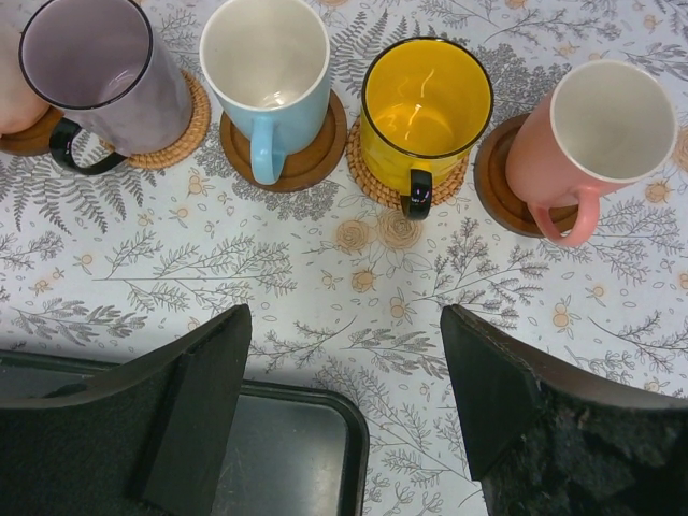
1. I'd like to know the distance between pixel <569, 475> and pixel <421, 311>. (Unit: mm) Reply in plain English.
They're about 288 millimeters apart.
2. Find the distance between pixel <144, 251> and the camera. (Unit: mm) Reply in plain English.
Estimated at 353 millimeters.
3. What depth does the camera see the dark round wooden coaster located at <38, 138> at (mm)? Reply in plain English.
Maybe 353 millimeters.
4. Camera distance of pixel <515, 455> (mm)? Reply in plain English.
It's roughly 86 millimeters from the lens.
